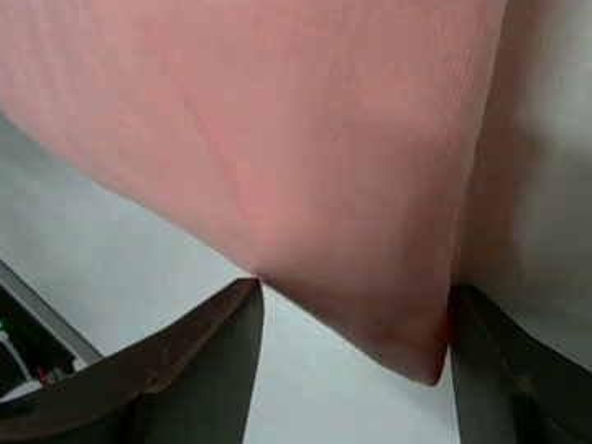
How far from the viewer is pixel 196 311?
129mm

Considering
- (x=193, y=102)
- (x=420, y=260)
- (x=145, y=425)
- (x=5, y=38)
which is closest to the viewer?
(x=145, y=425)

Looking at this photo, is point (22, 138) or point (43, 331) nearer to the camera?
point (22, 138)

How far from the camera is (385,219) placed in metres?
0.134

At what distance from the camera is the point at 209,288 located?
24.9 centimetres

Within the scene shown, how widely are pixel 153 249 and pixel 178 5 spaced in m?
0.133

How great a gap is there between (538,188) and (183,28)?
0.094 m

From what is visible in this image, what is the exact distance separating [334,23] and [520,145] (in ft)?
0.136

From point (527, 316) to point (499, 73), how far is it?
0.175 feet

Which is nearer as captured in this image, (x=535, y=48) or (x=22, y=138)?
(x=535, y=48)

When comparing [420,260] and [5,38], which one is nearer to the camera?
[420,260]

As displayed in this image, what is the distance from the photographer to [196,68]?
164 mm

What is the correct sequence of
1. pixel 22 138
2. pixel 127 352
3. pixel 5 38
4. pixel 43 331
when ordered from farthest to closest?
pixel 43 331, pixel 22 138, pixel 5 38, pixel 127 352

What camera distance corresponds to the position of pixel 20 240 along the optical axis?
17.01 inches

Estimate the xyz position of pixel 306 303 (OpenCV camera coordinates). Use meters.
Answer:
(0.003, 0.021, 0.167)

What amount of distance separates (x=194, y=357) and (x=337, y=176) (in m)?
0.052

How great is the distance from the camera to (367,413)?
0.208 meters

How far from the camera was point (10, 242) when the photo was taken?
0.454 metres

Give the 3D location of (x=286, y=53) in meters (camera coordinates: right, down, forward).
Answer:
(-0.002, -0.035, 0.136)

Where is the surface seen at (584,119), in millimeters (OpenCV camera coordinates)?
(48, -17, 102)

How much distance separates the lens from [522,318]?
0.439ft

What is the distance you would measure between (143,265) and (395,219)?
0.594ft

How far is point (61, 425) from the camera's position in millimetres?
73
